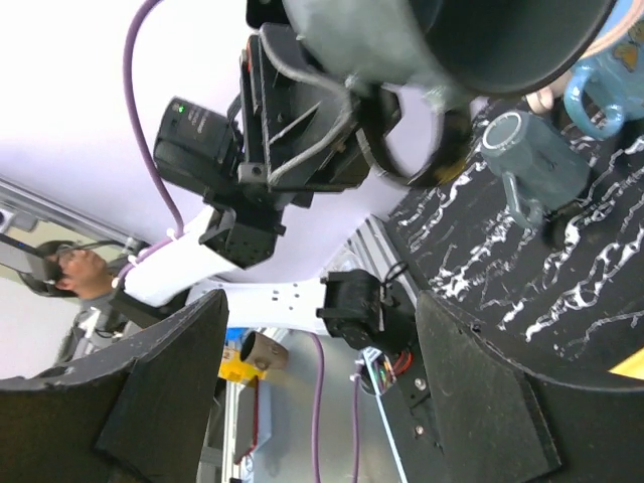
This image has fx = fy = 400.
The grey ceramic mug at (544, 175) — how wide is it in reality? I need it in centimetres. 7.8 cm
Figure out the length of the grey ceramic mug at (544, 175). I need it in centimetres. 13.0 cm
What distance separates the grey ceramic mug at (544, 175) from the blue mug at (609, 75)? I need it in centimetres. 11.1 cm
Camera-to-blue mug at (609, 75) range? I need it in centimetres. 39.4 cm
